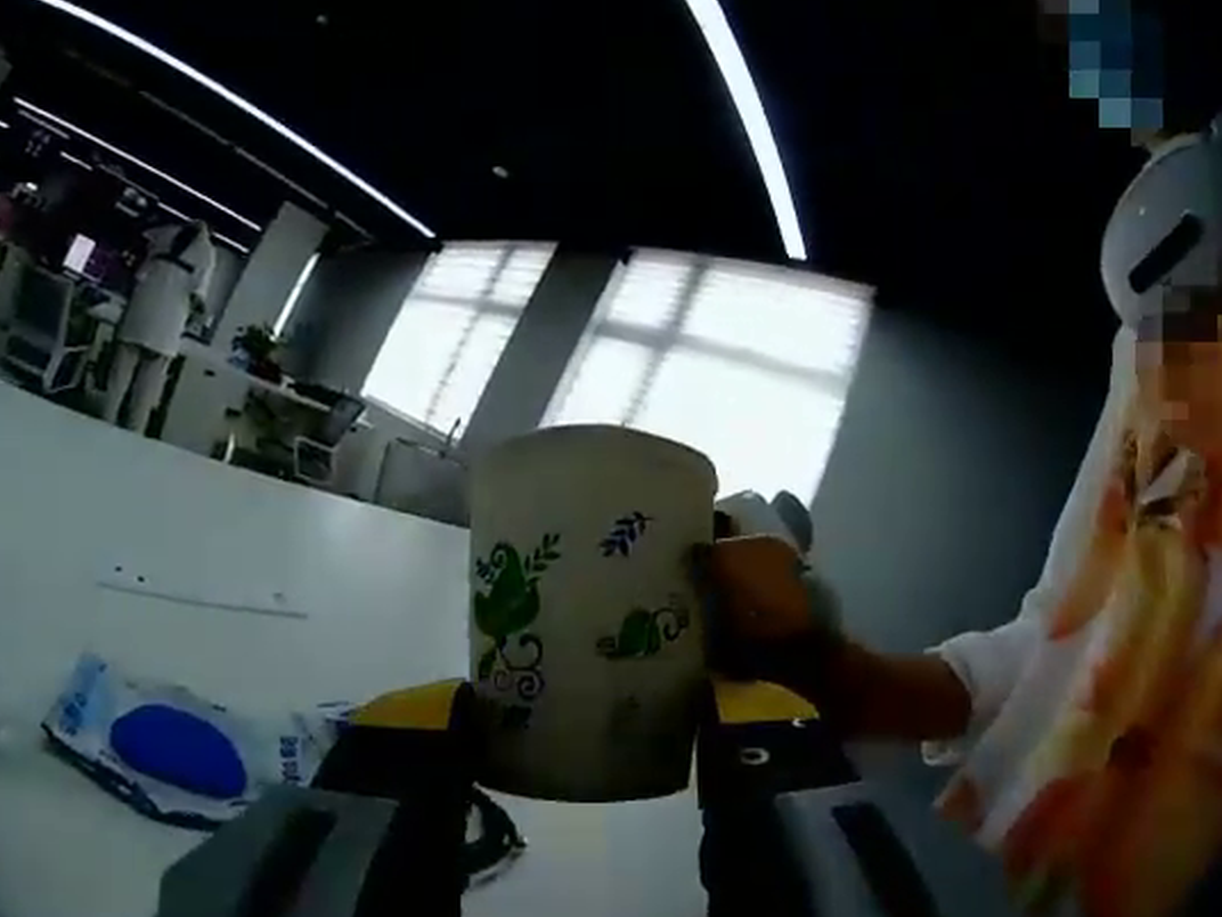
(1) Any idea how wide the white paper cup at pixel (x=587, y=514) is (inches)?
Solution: Looks like 2 in.
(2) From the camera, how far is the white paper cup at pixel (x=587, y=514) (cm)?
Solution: Looks like 9 cm.
